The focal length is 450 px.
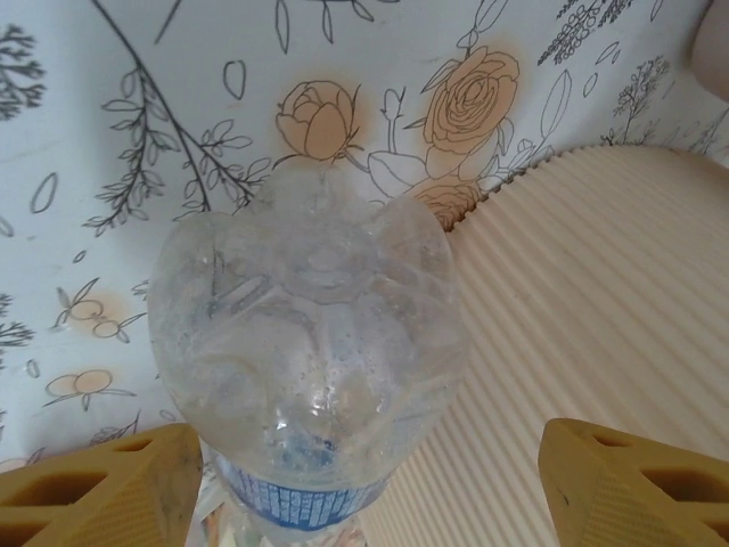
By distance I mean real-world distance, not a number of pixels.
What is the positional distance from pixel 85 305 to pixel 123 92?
0.052 meters

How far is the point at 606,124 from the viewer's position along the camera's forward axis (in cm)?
14.0

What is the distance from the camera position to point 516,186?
13.6 cm

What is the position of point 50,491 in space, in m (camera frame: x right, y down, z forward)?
(-0.044, 0.031, 0.063)

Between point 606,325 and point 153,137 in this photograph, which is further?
point 606,325

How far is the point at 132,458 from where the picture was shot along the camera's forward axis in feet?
0.222

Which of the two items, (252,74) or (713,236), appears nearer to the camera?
(252,74)

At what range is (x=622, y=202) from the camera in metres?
0.124

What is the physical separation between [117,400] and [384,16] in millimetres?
125

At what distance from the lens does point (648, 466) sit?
2.38 inches

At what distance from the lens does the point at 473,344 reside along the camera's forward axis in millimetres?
123

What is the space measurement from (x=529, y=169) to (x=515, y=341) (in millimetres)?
55

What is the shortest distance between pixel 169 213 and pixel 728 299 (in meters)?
0.126

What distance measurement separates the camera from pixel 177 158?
8.4 cm

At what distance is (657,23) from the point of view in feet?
0.378

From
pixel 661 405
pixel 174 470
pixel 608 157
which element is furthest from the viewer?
pixel 608 157

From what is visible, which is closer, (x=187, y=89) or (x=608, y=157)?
(x=187, y=89)

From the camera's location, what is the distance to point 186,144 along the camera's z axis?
0.082m

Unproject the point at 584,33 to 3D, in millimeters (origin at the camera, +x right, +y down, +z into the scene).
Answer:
(54, -58, 107)

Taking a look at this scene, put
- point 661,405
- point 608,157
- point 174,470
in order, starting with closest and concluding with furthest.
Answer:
1. point 174,470
2. point 661,405
3. point 608,157

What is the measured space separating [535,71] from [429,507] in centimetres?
11.7

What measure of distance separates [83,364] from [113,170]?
60 millimetres

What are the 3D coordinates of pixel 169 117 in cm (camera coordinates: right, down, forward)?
(-3.3, -2.7, 7.7)
